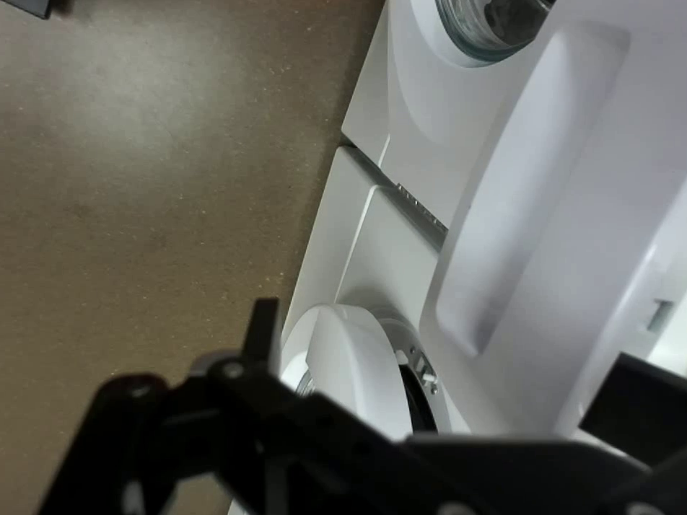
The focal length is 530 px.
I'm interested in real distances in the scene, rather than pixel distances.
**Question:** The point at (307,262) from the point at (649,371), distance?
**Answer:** 745 millimeters

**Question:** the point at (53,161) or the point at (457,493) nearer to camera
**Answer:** the point at (457,493)

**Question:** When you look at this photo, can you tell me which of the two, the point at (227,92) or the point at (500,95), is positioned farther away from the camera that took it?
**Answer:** the point at (227,92)

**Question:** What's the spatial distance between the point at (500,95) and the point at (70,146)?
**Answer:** 661 millimeters

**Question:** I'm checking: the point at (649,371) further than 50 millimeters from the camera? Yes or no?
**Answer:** yes

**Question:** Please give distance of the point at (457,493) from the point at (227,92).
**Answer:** 770 millimeters

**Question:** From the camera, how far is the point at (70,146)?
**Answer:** 757 millimeters

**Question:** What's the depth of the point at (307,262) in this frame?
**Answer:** 862 millimeters

